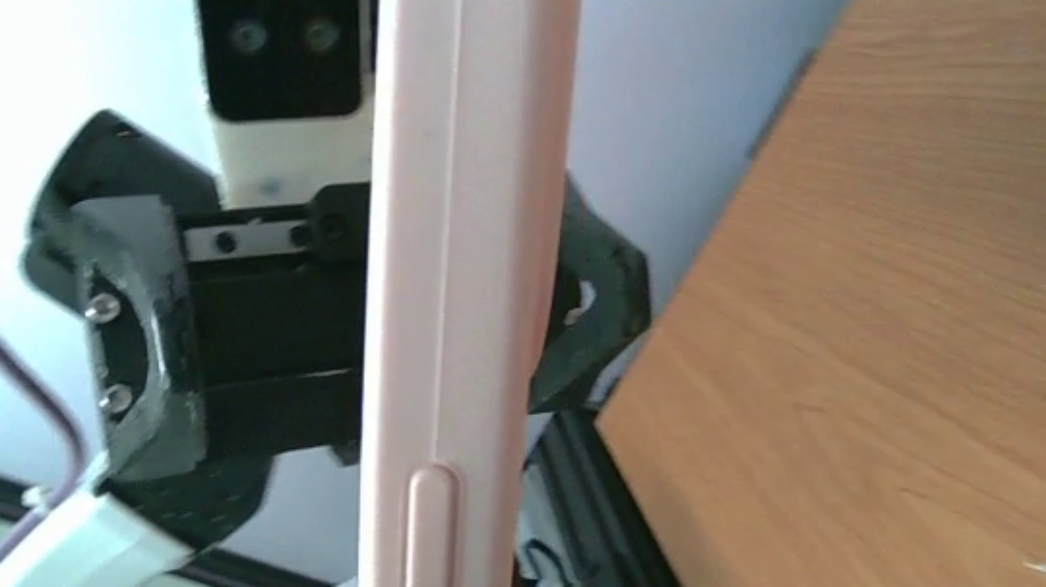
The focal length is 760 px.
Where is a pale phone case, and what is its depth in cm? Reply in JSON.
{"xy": [479, 4], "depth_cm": 5.4}
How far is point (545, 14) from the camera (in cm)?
5.5
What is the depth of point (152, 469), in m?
0.18
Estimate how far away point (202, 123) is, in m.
0.57
